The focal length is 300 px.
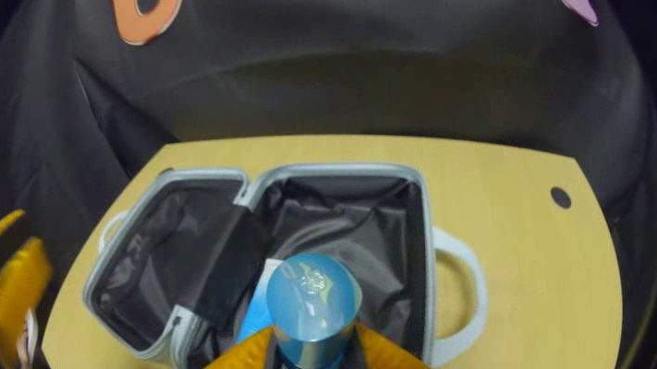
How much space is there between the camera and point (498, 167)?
1.615ft

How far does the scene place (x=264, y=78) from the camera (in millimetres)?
580

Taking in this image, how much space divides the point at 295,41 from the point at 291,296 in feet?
1.845

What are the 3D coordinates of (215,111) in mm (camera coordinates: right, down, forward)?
(-248, -196, 636)

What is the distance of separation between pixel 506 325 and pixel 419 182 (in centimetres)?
22.6

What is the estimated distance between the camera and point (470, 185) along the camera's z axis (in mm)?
464

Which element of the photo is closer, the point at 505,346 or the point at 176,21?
the point at 505,346

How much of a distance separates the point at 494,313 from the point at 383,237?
6.96 inches

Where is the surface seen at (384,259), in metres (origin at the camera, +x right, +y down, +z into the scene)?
(0.067, 0.097, 0.340)

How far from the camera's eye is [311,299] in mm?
89

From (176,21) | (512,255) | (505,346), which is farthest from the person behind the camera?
(176,21)

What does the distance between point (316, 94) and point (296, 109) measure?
59 millimetres

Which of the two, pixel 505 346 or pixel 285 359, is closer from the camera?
pixel 285 359

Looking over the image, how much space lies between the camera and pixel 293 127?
26.06 inches

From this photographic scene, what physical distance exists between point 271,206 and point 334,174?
0.099 metres

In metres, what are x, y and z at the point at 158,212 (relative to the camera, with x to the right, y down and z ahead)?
(-0.263, 0.042, 0.417)

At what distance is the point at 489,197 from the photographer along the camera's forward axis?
1.435 feet

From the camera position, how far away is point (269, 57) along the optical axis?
0.550m

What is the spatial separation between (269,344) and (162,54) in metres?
0.659

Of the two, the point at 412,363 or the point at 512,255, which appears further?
the point at 512,255

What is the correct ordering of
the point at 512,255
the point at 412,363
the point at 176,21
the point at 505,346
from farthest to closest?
the point at 176,21 > the point at 512,255 > the point at 505,346 > the point at 412,363

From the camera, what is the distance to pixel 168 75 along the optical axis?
562mm

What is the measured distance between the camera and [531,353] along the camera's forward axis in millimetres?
232
